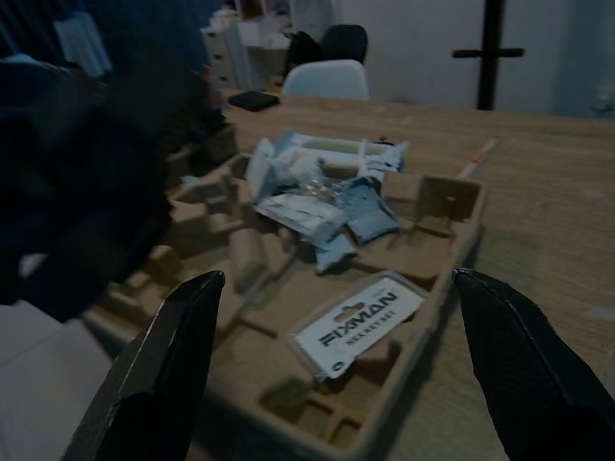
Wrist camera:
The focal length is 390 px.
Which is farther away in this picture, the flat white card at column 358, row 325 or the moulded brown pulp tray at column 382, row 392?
The flat white card
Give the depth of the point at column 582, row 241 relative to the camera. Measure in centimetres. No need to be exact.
About 36 cm
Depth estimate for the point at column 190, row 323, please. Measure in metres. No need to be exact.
About 0.09 m
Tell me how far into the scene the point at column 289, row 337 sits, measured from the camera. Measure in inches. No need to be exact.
About 12 in
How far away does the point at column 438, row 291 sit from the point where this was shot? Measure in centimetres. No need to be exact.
About 27 cm
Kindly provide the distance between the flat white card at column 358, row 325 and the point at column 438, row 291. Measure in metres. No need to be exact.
About 0.07 m
